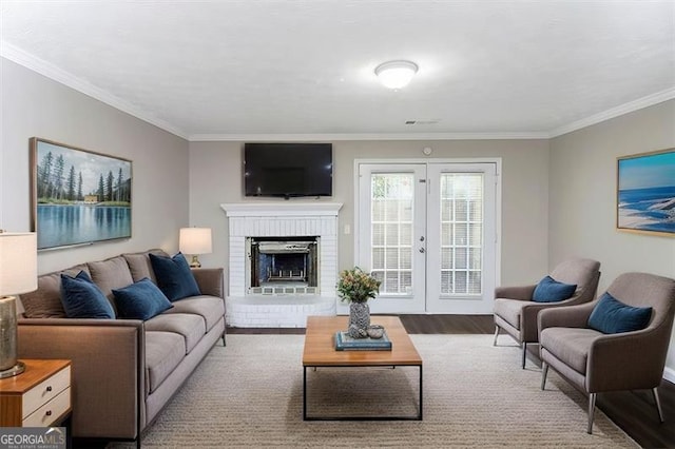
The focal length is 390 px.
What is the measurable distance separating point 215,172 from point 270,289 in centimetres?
175

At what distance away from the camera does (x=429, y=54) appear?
254 centimetres

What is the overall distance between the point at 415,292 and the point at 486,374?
2.01 meters

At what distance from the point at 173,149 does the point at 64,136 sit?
191 cm

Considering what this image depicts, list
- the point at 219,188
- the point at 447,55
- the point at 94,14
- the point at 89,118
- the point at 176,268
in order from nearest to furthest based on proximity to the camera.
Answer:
1. the point at 94,14
2. the point at 447,55
3. the point at 89,118
4. the point at 176,268
5. the point at 219,188

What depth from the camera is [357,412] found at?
2.71m

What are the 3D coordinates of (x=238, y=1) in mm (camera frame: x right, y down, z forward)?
(-482, -1090, 1910)

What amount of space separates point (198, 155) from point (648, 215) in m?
5.06

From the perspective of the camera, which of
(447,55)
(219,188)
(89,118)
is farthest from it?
(219,188)

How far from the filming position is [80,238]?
10.1 ft

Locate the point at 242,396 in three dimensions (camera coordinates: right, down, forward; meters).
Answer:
(-0.72, 1.31, 2.96)

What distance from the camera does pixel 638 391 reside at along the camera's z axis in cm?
304

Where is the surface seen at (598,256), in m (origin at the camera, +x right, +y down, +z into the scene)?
(2.80, 0.35, 4.20)

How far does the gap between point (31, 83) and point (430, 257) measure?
448 cm

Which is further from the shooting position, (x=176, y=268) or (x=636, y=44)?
(x=176, y=268)

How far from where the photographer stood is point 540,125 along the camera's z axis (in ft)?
15.7

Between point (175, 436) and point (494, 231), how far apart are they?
14.4ft

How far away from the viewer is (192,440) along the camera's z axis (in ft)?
7.95

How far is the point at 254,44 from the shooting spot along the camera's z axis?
2.39 m

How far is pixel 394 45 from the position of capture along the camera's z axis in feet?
7.89

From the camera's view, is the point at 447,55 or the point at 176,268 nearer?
the point at 447,55

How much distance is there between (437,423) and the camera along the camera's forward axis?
2592 mm

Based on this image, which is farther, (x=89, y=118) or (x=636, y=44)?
(x=89, y=118)
